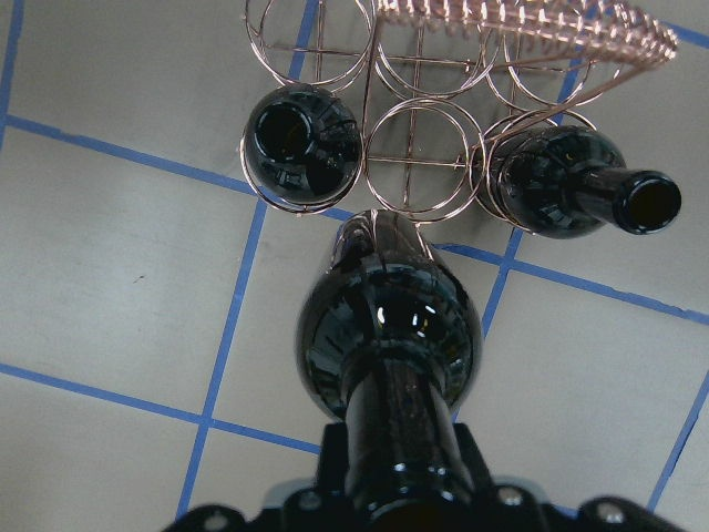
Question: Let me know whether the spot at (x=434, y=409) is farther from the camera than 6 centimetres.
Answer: yes

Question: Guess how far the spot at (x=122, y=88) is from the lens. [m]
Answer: Approximately 0.453 metres.

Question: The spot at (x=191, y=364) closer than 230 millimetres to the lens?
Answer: no

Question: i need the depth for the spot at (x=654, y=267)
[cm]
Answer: Its depth is about 49.0 centimetres.

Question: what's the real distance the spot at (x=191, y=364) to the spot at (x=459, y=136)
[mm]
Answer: Looks like 336 millimetres.

